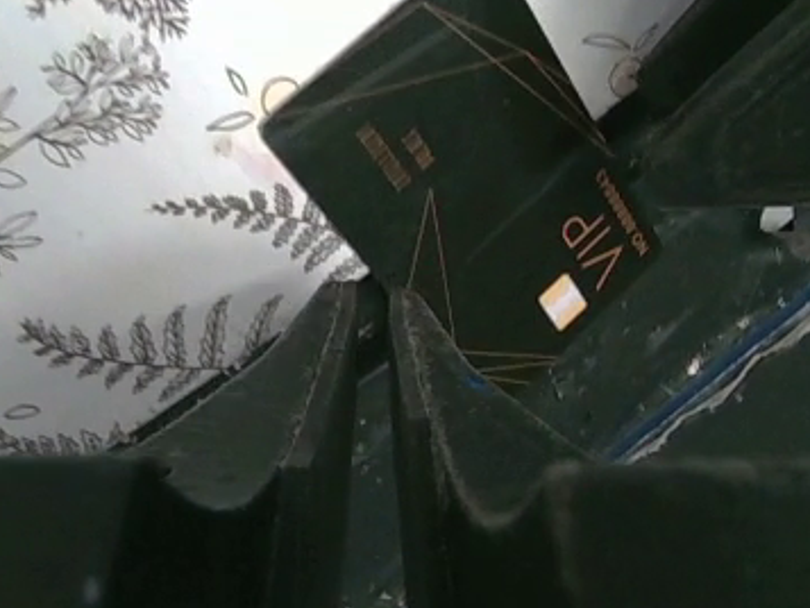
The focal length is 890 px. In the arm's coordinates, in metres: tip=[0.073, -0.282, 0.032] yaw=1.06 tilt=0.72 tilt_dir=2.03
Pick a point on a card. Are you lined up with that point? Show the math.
Card: at (445, 141)
Where the gripper would land if it went straight down: (327, 273)
Error right in the image: about 0.024 m
Error up in the image: about 0.023 m
Image right, in the arm's axes = (cos(yaw), sin(yaw)) = (cos(1.06), sin(1.06)) = (0.489, 0.872)
Image up, in the arm's axes = (-sin(yaw), cos(yaw)) = (-0.872, 0.489)
Move = error right * image right + error up * image up = 0.024 * (0.489, 0.872) + 0.023 * (-0.872, 0.489) = (-0.008, 0.032) m
Goal = tip + move = (0.073, -0.282) + (-0.008, 0.032) = (0.065, -0.250) m
Distance to move = sqrt((-0.008)^2 + 0.032^2) = 0.033 m
Lined up (within 0.02 m)? 0.033 >= 0.02, so no
